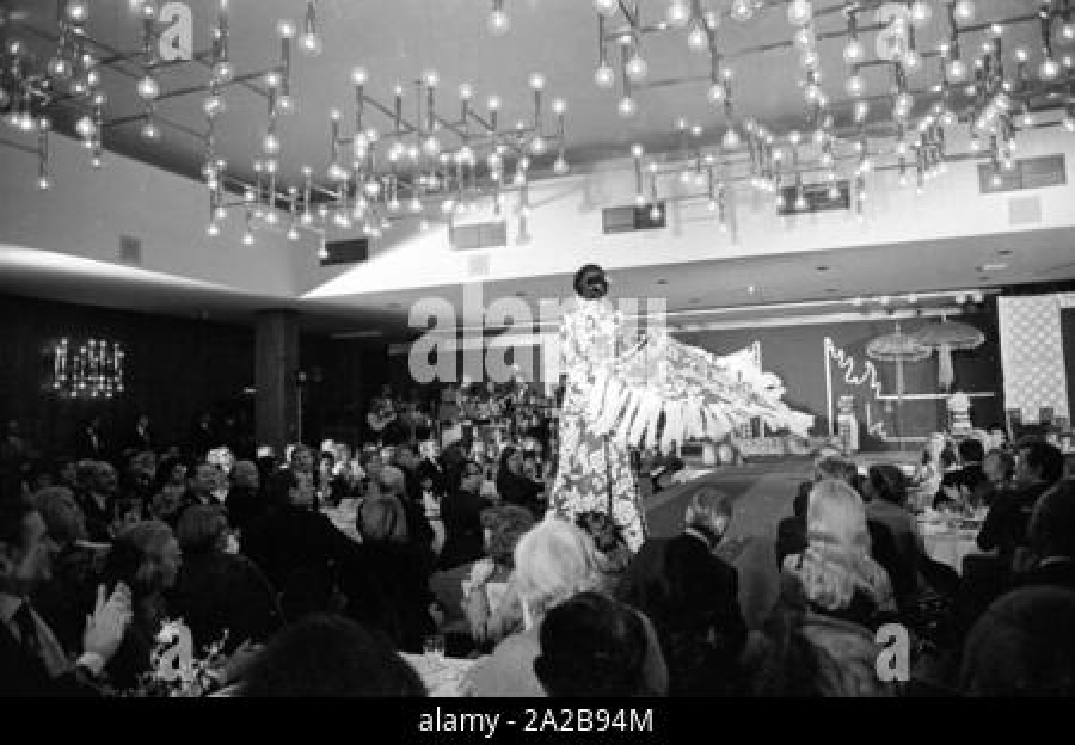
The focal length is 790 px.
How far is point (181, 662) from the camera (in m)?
2.23
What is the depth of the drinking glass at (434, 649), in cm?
267.4
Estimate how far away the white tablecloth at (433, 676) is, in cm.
249.0
